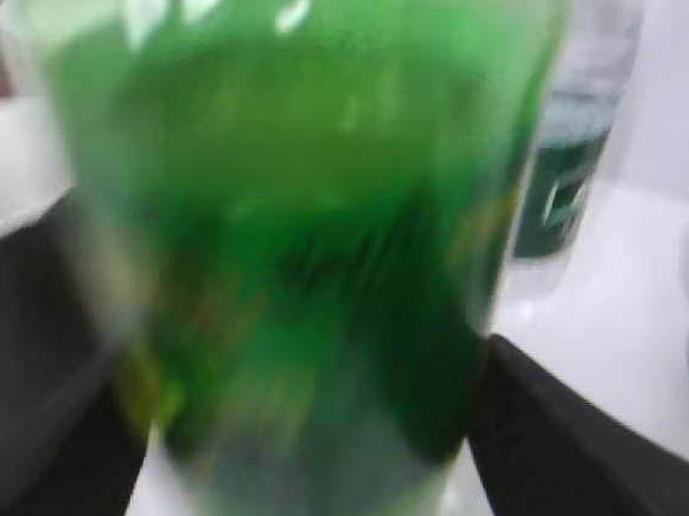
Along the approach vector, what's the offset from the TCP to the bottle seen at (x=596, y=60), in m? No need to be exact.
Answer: 0.07
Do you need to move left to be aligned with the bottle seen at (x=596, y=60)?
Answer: No
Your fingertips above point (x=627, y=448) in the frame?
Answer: Yes
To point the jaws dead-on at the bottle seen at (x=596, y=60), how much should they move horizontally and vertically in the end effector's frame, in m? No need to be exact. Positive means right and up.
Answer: (0.08, 0.06)
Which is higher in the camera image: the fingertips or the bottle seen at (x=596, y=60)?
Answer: The bottle seen at (x=596, y=60)
